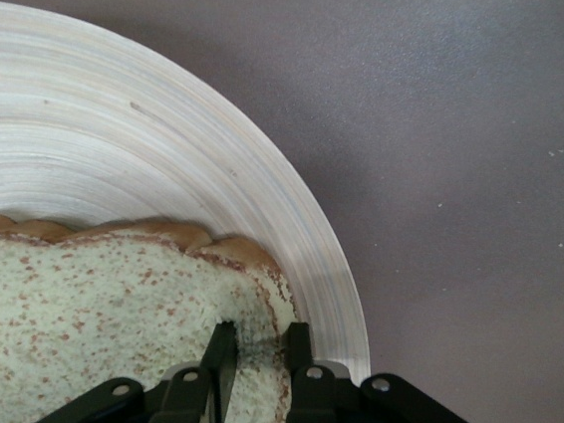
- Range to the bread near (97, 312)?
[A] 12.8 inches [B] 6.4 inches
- B
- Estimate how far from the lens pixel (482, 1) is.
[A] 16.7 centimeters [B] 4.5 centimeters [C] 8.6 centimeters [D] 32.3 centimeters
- A
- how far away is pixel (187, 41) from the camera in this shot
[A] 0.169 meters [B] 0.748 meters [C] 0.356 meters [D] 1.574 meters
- A
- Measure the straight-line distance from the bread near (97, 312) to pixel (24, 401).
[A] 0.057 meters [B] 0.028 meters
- A
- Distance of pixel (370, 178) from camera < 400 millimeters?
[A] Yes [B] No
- A
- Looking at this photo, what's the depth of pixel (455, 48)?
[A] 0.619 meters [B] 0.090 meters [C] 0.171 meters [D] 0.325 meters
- C
